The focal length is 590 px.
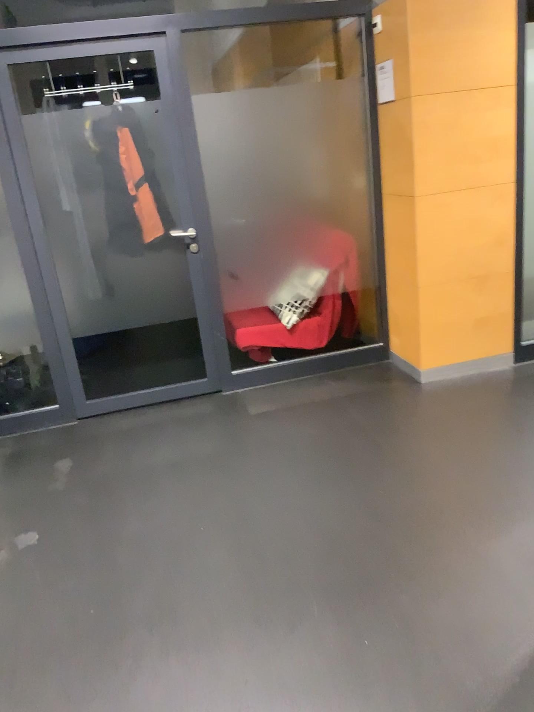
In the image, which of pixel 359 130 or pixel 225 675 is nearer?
pixel 225 675

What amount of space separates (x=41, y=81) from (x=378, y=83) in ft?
6.02

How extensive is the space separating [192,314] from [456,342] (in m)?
1.60

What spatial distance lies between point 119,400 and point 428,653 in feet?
8.09

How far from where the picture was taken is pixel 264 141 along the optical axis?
3.42 m

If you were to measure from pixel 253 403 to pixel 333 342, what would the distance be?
33.0 inches

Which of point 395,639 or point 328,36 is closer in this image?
point 395,639

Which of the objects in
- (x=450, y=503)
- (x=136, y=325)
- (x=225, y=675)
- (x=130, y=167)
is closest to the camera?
(x=225, y=675)

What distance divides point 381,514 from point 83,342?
7.14 ft

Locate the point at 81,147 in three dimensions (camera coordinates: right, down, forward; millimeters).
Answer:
(-1008, -1093, 3236)

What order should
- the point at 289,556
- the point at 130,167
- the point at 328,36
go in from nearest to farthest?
1. the point at 289,556
2. the point at 130,167
3. the point at 328,36

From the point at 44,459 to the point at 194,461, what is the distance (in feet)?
2.81

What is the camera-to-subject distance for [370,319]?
406cm

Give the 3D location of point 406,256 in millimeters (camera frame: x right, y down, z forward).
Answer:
(810, -533, 3432)

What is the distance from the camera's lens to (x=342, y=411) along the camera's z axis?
328 centimetres

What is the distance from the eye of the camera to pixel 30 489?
2.88 m

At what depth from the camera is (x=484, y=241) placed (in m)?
3.37

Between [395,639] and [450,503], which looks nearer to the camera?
[395,639]

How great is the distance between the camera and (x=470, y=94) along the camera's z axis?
3104 mm

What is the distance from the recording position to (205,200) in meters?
3.43

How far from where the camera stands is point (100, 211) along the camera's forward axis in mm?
3350

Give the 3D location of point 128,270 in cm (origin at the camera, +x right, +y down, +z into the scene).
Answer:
(-81, -46, 347)

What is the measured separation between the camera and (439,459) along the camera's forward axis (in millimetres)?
2686
